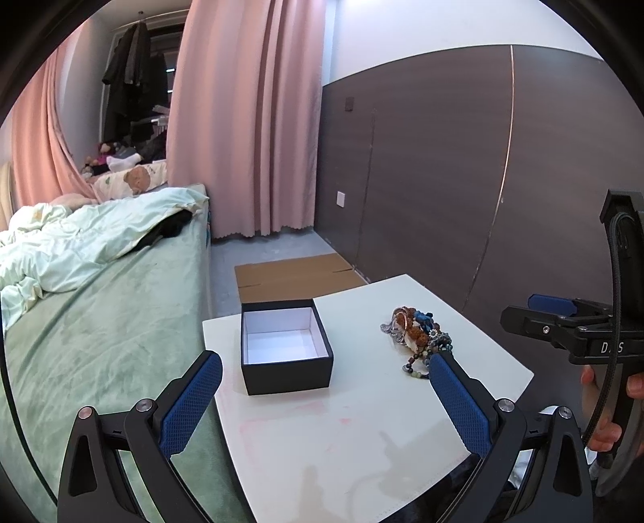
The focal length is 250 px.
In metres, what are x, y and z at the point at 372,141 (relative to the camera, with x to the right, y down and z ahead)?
(0.240, -0.692, 1.085)

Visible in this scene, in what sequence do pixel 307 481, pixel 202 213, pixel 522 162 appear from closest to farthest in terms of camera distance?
pixel 307 481
pixel 522 162
pixel 202 213

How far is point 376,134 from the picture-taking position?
1.045 metres

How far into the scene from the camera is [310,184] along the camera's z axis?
1.691m

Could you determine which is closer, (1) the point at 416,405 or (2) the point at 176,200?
(1) the point at 416,405

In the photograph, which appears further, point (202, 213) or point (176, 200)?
point (202, 213)

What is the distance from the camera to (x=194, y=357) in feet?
1.016

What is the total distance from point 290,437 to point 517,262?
71.6cm

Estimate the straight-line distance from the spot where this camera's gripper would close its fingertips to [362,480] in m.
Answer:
0.179

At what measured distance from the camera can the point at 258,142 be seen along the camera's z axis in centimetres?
137.7

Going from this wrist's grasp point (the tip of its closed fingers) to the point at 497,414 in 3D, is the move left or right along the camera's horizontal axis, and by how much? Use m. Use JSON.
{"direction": "right", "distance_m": 0.056}

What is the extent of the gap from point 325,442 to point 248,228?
5.281 ft

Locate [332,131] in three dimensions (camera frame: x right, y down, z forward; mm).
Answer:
(54, -977, 1427)

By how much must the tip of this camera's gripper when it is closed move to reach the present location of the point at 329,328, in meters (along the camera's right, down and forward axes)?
(0.008, 0.042, 0.258)

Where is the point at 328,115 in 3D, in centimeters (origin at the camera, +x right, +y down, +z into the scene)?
(3.1, -111.5, 141.7)

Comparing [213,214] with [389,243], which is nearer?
[389,243]

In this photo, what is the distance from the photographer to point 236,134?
131.2 centimetres

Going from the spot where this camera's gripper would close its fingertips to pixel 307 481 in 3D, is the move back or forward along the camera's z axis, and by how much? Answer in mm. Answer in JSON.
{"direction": "forward", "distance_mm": 52}

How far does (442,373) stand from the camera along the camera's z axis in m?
0.091

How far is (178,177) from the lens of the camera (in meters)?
1.322

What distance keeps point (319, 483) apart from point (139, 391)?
0.247 metres

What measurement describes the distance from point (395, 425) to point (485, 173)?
739 millimetres

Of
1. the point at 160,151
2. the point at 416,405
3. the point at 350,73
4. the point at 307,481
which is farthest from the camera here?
the point at 160,151

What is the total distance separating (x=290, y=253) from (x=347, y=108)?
3.258 ft

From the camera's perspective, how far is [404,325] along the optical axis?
35.4 centimetres

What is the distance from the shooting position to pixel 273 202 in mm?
1629

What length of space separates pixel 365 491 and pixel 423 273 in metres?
0.887
